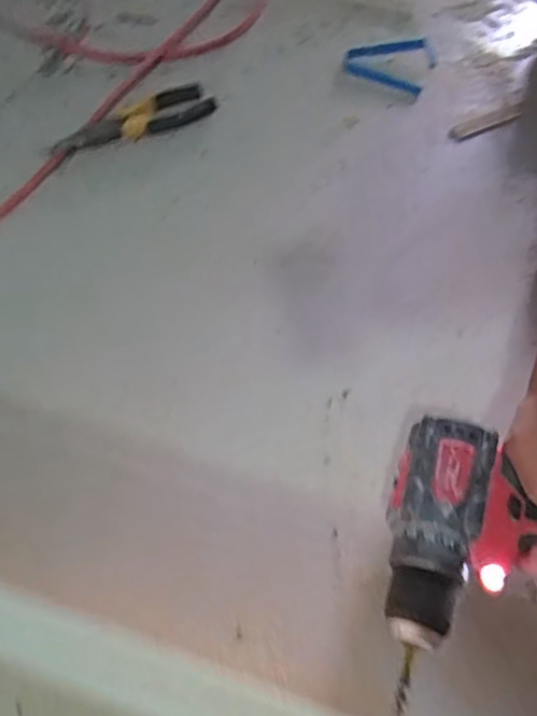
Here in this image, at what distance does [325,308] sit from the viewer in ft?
1.870

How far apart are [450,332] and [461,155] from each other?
0.769ft

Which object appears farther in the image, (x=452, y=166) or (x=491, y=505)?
(x=452, y=166)

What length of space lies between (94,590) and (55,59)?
2.093 ft

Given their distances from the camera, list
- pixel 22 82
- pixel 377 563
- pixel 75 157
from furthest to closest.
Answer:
pixel 22 82 > pixel 75 157 > pixel 377 563

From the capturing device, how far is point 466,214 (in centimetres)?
64.7

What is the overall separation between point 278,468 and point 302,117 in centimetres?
41.5

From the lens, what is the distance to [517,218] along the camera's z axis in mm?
639

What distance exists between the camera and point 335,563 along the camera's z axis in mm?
447

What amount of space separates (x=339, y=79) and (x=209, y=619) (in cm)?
61.0

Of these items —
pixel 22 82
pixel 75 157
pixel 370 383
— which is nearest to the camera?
pixel 370 383

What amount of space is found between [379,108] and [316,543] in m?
0.496

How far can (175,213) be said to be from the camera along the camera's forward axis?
632 mm

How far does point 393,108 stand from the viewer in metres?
0.720

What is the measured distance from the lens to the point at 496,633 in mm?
424

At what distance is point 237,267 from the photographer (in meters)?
0.602

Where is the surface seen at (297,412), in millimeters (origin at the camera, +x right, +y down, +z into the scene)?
(22, 45, 512)

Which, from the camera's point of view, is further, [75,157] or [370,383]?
[75,157]

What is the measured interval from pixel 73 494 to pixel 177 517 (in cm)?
8.2

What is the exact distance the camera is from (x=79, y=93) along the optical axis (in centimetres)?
74.6

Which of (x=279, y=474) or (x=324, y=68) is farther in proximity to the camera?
(x=324, y=68)

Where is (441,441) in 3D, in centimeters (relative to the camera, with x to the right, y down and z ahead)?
(10.9, 5.4, 41.0)

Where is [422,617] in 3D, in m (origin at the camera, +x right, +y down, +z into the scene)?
(0.090, 0.153, 0.376)
